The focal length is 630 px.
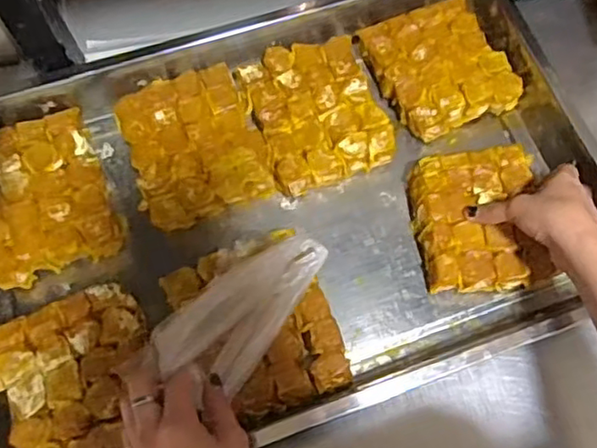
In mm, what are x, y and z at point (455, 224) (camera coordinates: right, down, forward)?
(139, 0, 548)

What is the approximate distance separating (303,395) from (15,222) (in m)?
0.290

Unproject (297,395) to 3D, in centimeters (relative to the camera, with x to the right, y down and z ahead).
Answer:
(0.0, 13.9, 50.9)

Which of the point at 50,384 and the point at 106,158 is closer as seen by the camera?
the point at 50,384

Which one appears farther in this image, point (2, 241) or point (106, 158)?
point (106, 158)

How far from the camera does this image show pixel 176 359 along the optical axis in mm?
447

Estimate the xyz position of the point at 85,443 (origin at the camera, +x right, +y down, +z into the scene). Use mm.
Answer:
(-163, 169, 495)

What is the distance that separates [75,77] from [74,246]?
0.188m

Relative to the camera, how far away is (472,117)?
0.615 meters

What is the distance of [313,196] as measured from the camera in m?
0.605

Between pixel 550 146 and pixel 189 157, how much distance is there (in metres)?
0.344

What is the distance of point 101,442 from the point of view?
49.8 centimetres

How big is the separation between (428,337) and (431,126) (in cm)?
20.1

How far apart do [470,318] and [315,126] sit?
22.7cm

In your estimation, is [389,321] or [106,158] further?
[106,158]

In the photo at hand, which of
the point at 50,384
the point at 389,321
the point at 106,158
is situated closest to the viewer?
the point at 50,384

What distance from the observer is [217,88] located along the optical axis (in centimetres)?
61.9

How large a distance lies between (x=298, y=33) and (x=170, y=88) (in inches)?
5.62

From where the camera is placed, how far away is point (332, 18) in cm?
66.3

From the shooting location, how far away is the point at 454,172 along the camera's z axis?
0.567 metres

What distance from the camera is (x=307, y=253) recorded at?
0.509m

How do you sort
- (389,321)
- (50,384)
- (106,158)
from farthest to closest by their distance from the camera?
1. (106,158)
2. (389,321)
3. (50,384)

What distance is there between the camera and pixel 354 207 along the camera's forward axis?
59.7 centimetres
